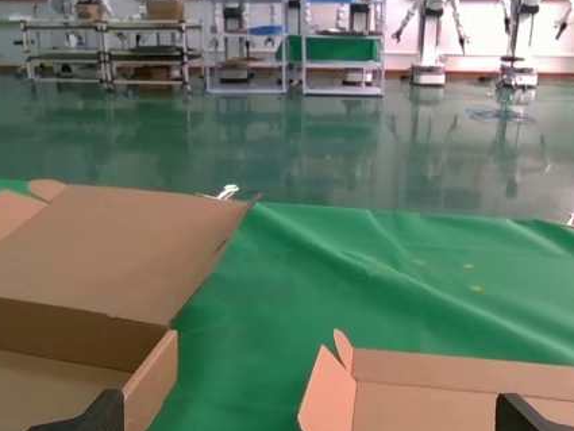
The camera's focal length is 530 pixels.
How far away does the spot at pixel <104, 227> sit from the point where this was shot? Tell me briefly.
The spot at pixel <104, 227> sits 58.9cm from the camera.
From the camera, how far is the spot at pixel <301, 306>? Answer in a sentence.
The range from the camera to the spot at pixel <301, 306> is 56.6cm.
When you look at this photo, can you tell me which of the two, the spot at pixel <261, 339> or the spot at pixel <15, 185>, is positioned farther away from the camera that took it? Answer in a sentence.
Comparing the spot at pixel <15, 185> and the spot at pixel <261, 339>, the more distant object is the spot at pixel <15, 185>.
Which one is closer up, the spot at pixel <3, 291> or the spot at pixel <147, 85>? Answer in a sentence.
Comparing the spot at pixel <3, 291> and the spot at pixel <147, 85>, the smaller distance from the camera belongs to the spot at pixel <3, 291>.
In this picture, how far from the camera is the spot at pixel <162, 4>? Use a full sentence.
The camera's distance to the spot at pixel <162, 4> comes out to 490.6cm.
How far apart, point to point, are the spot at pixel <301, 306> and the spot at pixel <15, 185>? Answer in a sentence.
The distance of the spot at pixel <301, 306> from the spot at pixel <15, 185> is about 61.5cm.
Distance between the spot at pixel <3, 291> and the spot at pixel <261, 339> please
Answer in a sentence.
Measured in 3D, the distance from the spot at pixel <3, 291> to the spot at pixel <261, 339> is 24.1cm.
